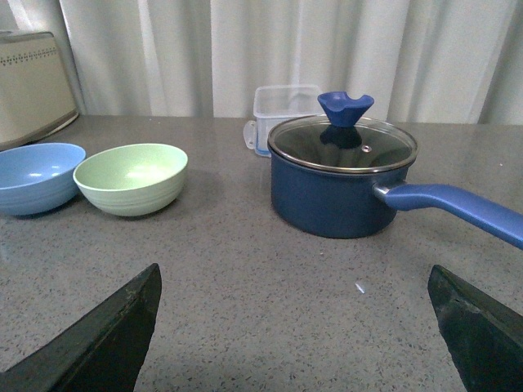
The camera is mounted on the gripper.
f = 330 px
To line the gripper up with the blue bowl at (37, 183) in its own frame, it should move 26.2 centimetres to the left and 9.6 centimetres down.
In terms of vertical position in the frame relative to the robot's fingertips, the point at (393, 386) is further down.
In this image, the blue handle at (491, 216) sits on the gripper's right.
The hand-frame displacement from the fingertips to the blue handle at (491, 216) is 15.7 centimetres to the right, 5.7 centimetres down and 12.0 centimetres forward.
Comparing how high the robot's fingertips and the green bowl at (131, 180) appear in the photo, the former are lower.
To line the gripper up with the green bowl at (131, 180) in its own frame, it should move 19.2 centimetres to the left and 13.5 centimetres down.
